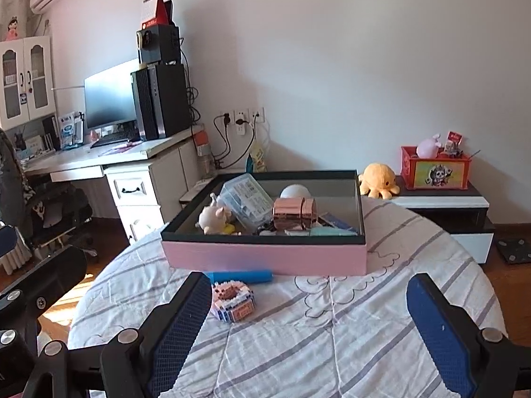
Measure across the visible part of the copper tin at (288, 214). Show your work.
True size ~ 5.8 cm
Endpoints: (273, 214), (316, 214)
Size in pixels = 316 - 273 = 43 px
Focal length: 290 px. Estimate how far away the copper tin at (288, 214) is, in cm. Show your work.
Distance from the camera = focal length * true size / size in pixels = 290 * 5.8 / 43 = 39.1 cm
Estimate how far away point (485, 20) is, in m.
1.098
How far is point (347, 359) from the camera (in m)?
0.238
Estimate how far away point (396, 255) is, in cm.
37.6
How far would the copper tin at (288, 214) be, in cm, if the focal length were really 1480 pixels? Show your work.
Distance from the camera = focal length * true size / size in pixels = 1480 * 5.8 / 43 = 199.6 cm
